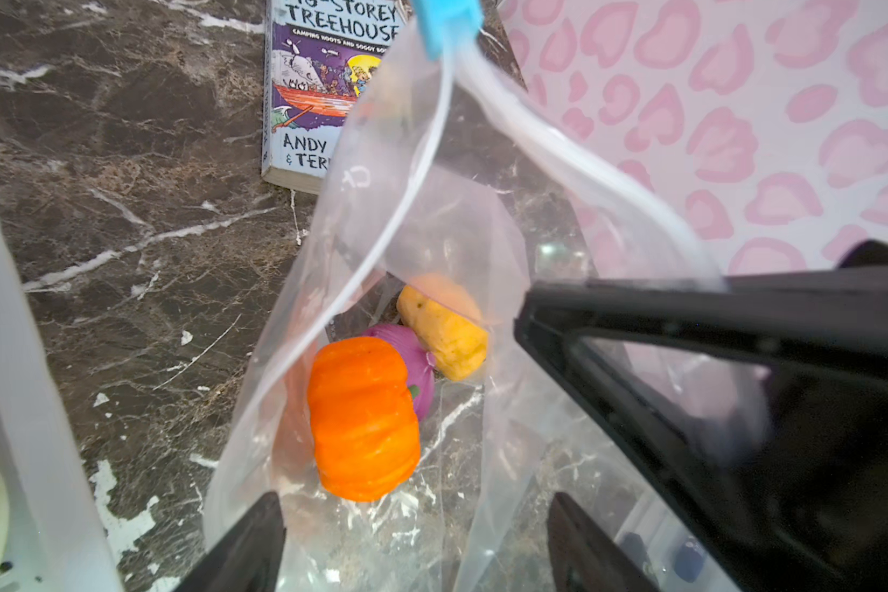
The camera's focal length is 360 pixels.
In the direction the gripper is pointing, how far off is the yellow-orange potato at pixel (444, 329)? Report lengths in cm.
18.2 cm more.
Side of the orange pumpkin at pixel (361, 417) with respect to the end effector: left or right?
Confirmed: left.
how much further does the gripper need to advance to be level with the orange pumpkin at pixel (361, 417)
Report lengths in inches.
3.0 in or so.
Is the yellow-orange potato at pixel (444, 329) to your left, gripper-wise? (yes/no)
No
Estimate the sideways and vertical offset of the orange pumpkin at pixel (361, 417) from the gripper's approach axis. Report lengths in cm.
The in-plane displacement from the gripper axis to the orange pumpkin at pixel (361, 417) amounts to 2.4 cm left and 3.9 cm down.
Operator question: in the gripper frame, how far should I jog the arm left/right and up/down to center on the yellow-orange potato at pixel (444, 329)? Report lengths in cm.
The gripper should go 2.7 cm right and 5.4 cm down.
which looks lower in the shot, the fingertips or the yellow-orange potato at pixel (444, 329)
The fingertips are lower in the shot.
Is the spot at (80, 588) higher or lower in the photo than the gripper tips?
The spot at (80, 588) is lower in the photo.
